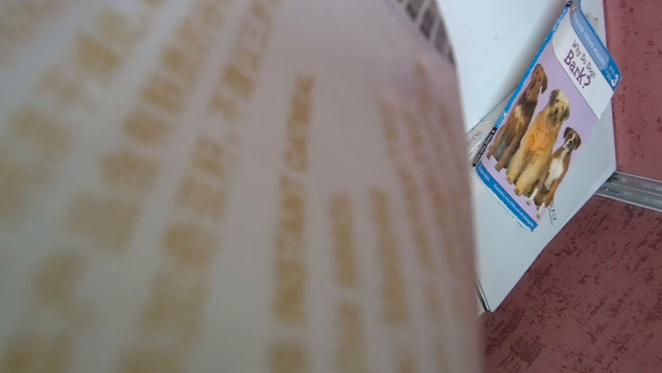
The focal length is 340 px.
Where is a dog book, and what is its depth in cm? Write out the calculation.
Pixel: (525, 155)
Endpoints: (504, 204), (601, 41)
Apparent size = √((601 - 504)² + (204 - 41)²) = 190 px
Actual size ≈ 23.0 cm
Distance = focal length × actual size / apparent size = 340 × 23.0 / 190 = 41.2 cm
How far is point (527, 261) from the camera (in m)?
0.482
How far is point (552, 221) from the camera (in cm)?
49.3
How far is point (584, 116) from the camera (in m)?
0.437
